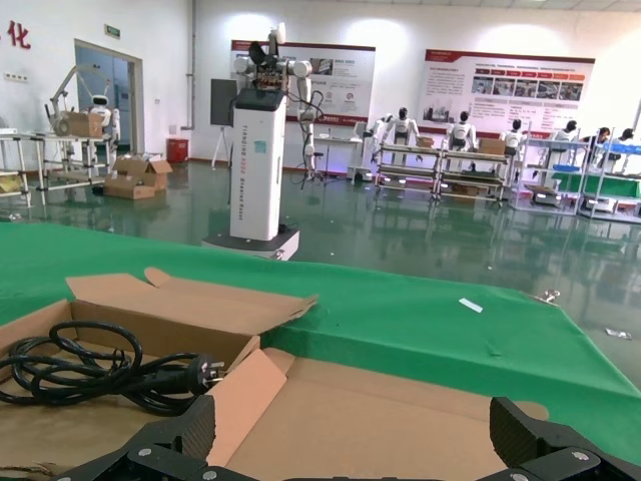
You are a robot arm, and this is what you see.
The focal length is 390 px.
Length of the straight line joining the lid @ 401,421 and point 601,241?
15.9 feet
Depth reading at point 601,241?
13.9 feet
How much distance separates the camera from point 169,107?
21.3 feet
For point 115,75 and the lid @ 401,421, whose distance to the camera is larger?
Point 115,75
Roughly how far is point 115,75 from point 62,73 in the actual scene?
3.0 feet
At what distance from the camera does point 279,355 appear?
1.6 feet
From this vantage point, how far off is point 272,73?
8.0 feet
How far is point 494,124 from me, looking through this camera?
19.3 feet
